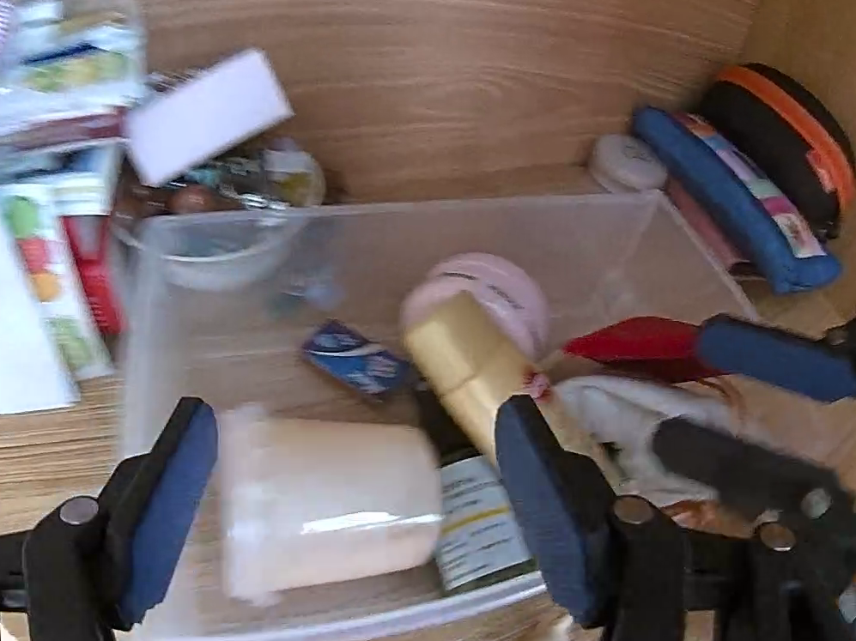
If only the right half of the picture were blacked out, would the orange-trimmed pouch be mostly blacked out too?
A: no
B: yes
B
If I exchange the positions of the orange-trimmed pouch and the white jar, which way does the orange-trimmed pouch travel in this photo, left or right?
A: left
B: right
A
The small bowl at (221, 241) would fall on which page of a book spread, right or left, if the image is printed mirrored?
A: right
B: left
A
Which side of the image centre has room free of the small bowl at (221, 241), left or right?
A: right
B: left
A
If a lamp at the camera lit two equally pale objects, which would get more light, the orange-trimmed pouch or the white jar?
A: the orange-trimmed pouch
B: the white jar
B
